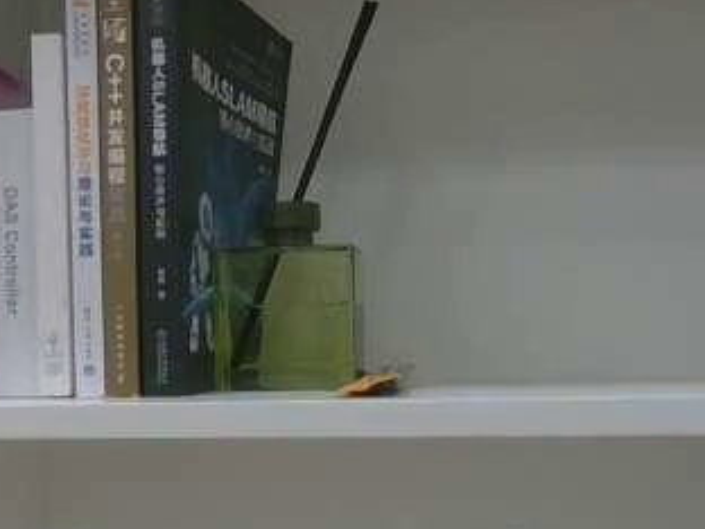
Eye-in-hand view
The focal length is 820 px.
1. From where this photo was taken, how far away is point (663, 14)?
0.668 m
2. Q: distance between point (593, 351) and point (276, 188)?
0.275 m
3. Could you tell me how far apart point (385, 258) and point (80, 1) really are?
0.301 m
